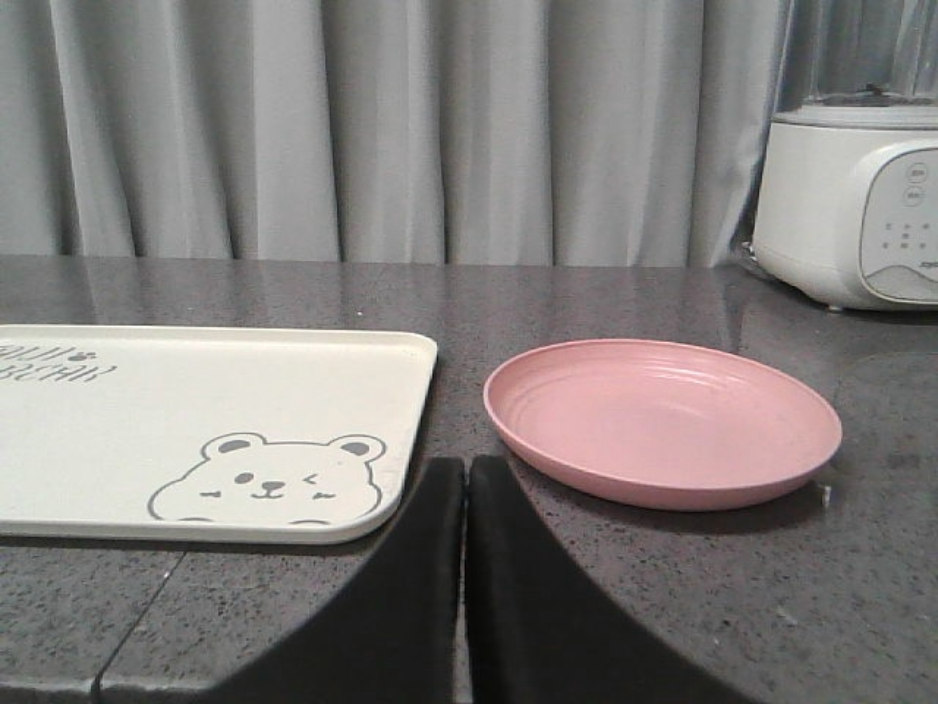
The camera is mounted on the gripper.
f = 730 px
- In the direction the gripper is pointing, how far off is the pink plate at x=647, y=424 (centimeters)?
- The pink plate at x=647, y=424: 28.3 cm.
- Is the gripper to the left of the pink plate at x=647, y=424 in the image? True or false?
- True
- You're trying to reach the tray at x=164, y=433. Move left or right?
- left
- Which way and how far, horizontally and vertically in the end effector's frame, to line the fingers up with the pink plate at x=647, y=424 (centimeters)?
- Go 11.0 cm to the right and 13.8 cm down.
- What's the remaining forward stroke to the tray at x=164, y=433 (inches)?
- 11.1 in ahead.
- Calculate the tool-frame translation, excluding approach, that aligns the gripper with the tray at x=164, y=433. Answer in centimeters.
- In gripper coordinates, pointing the fingers straight at the tray at x=164, y=433 calls for a shift of 17.5 cm to the left and 14.1 cm down.
